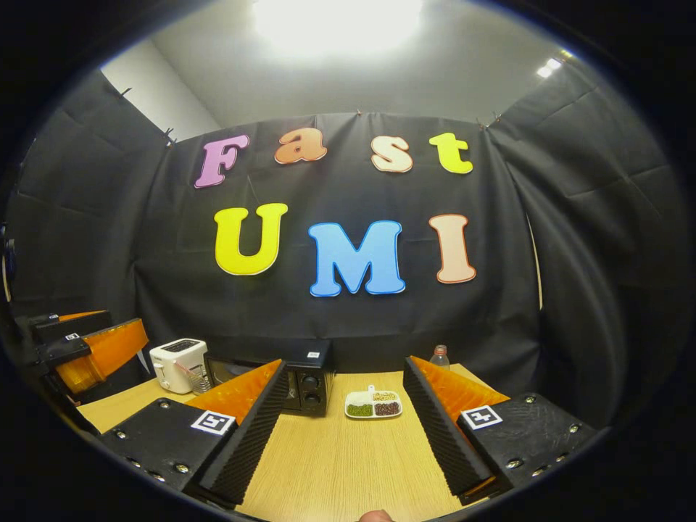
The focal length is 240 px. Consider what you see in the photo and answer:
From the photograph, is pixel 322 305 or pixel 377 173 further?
pixel 377 173

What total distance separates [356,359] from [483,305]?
1.753ft

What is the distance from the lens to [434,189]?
0.901 m

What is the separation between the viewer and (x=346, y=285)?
813 mm

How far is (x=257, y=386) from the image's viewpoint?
4.13 inches

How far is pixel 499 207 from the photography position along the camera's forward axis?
2.721 feet

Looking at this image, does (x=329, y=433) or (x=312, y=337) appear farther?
(x=312, y=337)

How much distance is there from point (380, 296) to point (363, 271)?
116mm

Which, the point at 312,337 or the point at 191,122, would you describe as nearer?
the point at 312,337

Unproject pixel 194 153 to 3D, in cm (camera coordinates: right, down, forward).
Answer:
(-88.0, -71.7, 99.4)

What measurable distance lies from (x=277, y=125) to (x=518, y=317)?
62.72 inches

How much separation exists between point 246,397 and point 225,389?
16 millimetres

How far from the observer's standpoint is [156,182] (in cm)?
92.5

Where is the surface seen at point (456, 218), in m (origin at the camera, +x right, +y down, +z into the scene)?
(0.435, -0.194, 0.851)

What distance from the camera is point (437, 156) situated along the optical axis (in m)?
0.959

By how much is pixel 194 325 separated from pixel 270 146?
3.401ft

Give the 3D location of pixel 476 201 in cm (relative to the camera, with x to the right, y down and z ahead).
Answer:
(55.5, -29.1, 86.7)

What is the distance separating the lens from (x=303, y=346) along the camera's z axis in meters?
0.616

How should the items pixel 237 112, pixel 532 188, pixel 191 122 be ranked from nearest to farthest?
1. pixel 532 188
2. pixel 191 122
3. pixel 237 112

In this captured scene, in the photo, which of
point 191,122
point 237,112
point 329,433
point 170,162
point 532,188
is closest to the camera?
point 329,433

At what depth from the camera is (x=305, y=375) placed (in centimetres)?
47.7

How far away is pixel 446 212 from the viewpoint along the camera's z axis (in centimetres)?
86.6

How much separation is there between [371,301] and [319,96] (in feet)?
7.331
